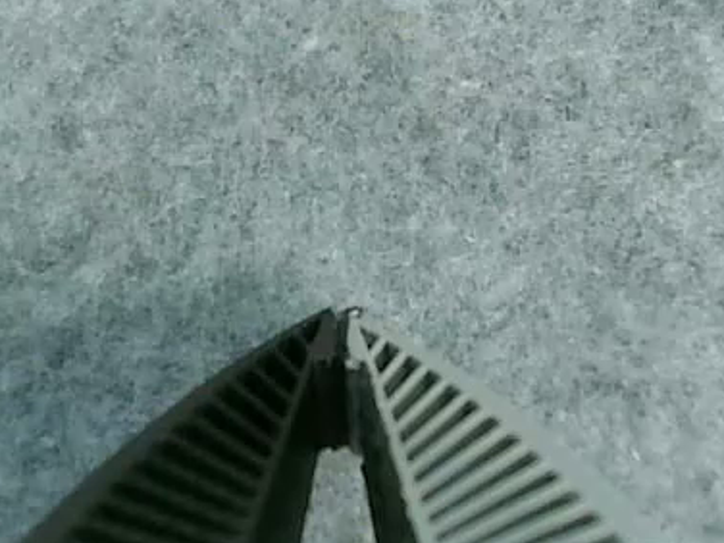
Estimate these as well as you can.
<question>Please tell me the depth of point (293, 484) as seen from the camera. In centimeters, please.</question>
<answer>about 10.4 cm</answer>
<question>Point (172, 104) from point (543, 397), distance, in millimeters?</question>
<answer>about 75 mm</answer>
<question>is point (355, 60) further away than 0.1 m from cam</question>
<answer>yes</answer>
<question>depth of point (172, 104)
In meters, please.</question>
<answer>about 0.141 m</answer>
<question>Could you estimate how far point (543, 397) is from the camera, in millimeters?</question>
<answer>about 135 mm</answer>
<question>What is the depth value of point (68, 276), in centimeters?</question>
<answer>about 14.1 cm</answer>
